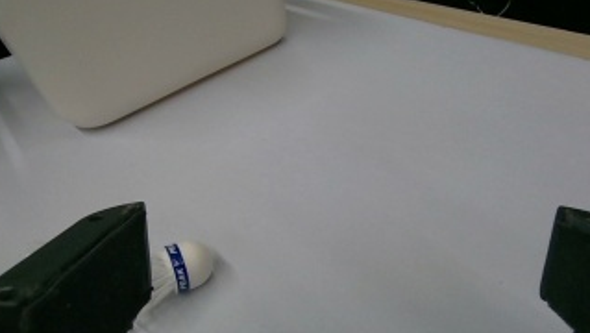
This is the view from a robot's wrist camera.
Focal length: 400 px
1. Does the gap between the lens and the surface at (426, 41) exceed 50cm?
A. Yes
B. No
B. No
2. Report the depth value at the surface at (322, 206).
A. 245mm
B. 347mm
A. 245mm
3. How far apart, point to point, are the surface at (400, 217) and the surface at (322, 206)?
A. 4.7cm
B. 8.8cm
A. 4.7cm
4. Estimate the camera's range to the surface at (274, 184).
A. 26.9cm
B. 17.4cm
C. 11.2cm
A. 26.9cm
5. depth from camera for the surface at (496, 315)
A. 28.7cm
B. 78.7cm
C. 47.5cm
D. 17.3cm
D. 17.3cm
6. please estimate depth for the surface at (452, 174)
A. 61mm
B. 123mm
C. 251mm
C. 251mm
